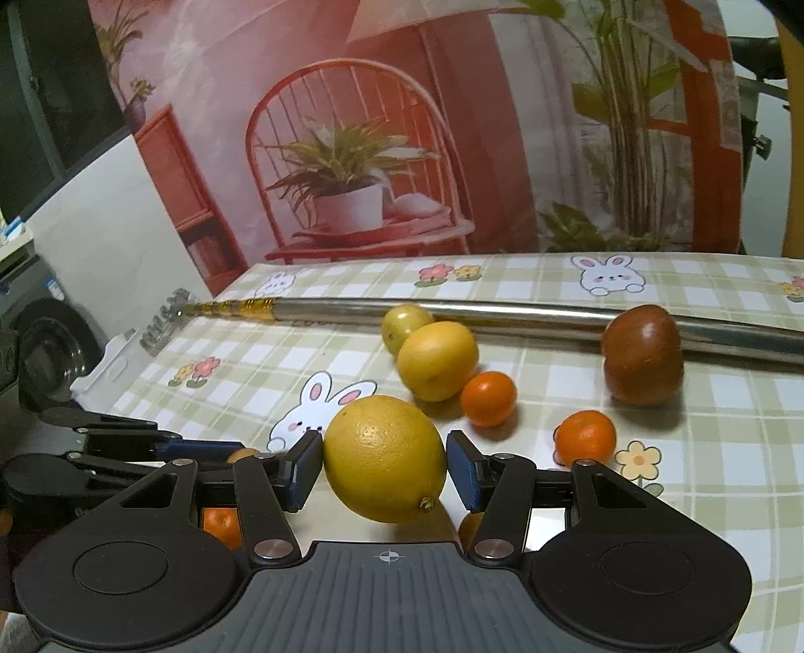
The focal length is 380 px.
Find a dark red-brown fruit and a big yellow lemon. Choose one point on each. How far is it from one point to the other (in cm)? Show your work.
Dark red-brown fruit: pixel (642, 354), depth ≈ 18.3 cm
Big yellow lemon: pixel (385, 457), depth ≈ 12.6 cm
Gap in the image plane ≈ 15.5 cm
Depth gap = 18.3 - 12.6 = 5.7 cm
Total distance = √(gap in the image plane² + depth gap²) = √(15.5² + 5.7²) = 16.5 cm
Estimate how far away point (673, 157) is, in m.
0.382
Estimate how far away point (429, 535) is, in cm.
19.0
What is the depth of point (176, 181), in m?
0.728
